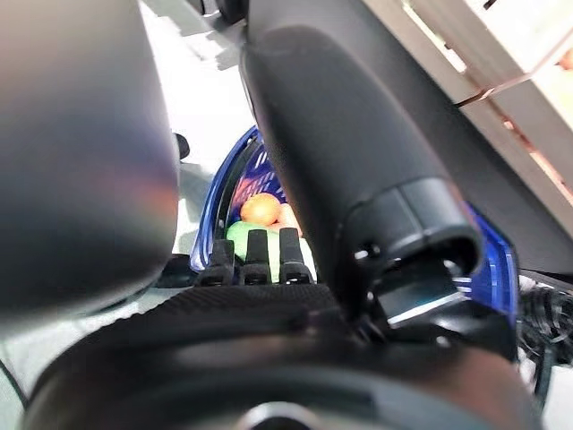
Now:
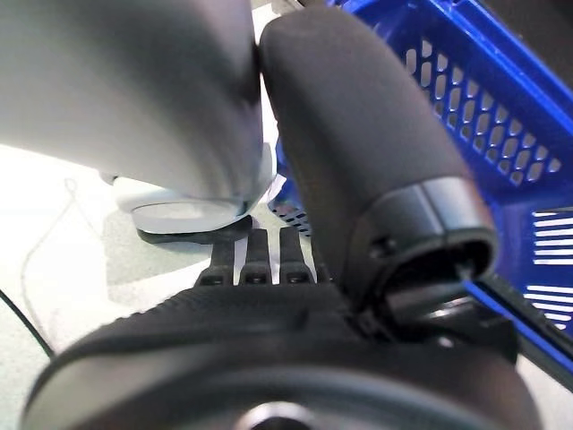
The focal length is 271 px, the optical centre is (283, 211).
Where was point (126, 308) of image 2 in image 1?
hidden
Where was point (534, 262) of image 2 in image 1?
hidden
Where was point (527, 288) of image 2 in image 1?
hidden
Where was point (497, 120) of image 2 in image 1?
hidden
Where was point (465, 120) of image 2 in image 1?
hidden
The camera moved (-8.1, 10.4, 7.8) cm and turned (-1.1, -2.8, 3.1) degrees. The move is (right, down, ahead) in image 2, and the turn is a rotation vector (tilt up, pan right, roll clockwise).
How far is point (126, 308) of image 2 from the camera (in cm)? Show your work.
Same point in image 1: hidden, so can't triangulate
Depth ≈ 42.7 cm
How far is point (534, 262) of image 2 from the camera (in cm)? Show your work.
Same point in image 1: hidden, so can't triangulate
Depth ≈ 39.0 cm
